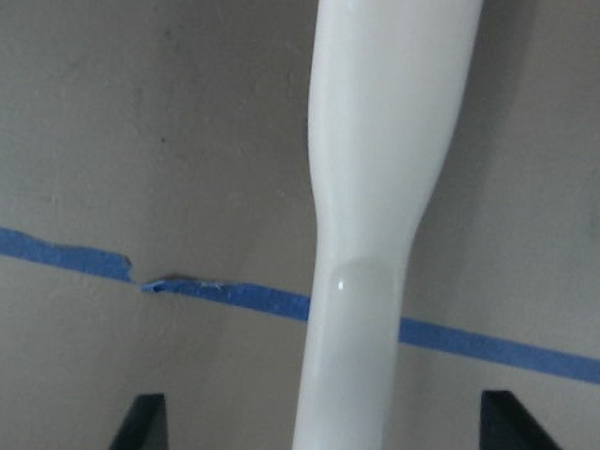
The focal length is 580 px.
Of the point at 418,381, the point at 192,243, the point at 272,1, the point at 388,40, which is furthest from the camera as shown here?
the point at 418,381

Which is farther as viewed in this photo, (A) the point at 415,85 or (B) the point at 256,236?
(B) the point at 256,236

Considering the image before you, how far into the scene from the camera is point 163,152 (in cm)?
19.4

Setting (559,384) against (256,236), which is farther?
(559,384)

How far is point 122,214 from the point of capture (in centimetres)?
19.9

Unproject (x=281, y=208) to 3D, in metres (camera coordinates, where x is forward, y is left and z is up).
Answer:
(0.202, 0.007, 0.006)

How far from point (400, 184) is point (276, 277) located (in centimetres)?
7.8

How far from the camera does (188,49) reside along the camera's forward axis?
0.607ft

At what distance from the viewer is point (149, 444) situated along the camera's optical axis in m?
0.130

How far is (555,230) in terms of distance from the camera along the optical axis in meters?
0.209

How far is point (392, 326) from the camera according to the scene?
0.494 ft

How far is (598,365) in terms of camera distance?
0.226 metres

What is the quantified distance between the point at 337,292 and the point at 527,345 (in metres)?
0.109

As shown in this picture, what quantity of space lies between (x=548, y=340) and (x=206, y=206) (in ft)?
0.446

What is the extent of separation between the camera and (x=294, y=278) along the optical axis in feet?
0.687

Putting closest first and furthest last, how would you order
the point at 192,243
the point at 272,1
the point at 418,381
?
1. the point at 272,1
2. the point at 192,243
3. the point at 418,381

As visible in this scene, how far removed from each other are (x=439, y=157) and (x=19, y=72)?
0.445 feet

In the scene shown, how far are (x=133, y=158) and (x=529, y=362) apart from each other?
16.3 cm

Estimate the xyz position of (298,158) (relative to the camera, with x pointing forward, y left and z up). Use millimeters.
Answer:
(197, 0, 23)

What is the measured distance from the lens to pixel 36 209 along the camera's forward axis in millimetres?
197

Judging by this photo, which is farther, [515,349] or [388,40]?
[515,349]

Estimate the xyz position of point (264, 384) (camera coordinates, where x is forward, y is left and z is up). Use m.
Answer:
(0.221, 0.013, -0.060)

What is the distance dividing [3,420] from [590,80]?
0.799ft
